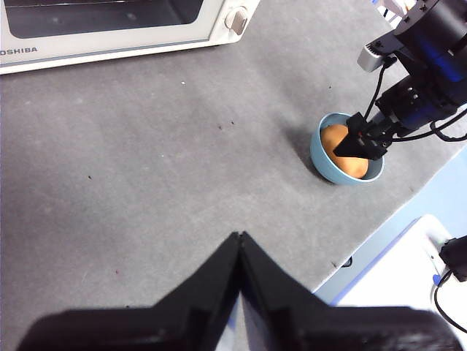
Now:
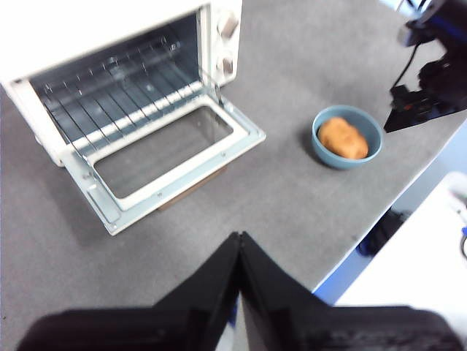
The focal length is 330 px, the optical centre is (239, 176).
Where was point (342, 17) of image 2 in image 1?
[351, 23]
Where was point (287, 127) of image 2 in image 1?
[282, 119]
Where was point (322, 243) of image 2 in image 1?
[301, 264]
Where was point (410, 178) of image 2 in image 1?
[393, 211]
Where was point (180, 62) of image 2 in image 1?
[176, 2]
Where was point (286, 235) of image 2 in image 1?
[263, 246]
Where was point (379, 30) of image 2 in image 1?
hidden
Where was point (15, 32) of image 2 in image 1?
out of view
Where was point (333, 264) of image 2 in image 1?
hidden
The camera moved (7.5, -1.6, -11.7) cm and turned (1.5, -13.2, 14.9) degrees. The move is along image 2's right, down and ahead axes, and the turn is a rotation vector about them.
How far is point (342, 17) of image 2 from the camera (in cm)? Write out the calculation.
Same point in image 1: (351, 23)
Lens distortion: small
Without the rotation = (351, 23) rotated by (-1.5, 13.2, -14.9) degrees = (393, -17)
Parallax in x = 393 - 342 = 51 px
Pixels from centre = 393 - 239 = 154 px
Depth = (focal length * move right - pixels from centre * move ahead) / parallax = (330 * 7.5 - 154 * (-11.7)) / 51 = (2475 - (-1801.8)) / 51 = 4276.8 / 51 = 83.9 cm
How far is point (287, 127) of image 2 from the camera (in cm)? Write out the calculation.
Same point in image 1: (282, 119)
Lens distortion: small
Without the rotation = (282, 119) rotated by (-1.5, 13.2, -14.9) degrees = (346, 105)
Parallax in x = 346 - 287 = 59 px
Pixels from centre = 346 - 239 = 107 px
Depth = (focal length * move right - pixels from centre * move ahead) / parallax = (330 * 7.5 - 107 * (-11.7)) / 59 = (2475 - (-1251.9)) / 59 = 3726.9 / 59 = 63.2 cm
